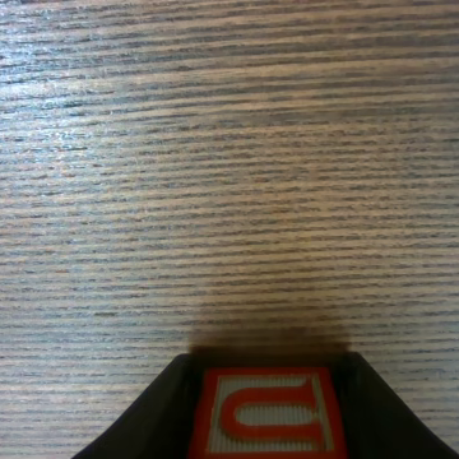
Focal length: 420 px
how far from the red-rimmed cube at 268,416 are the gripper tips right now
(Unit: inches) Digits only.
0.5

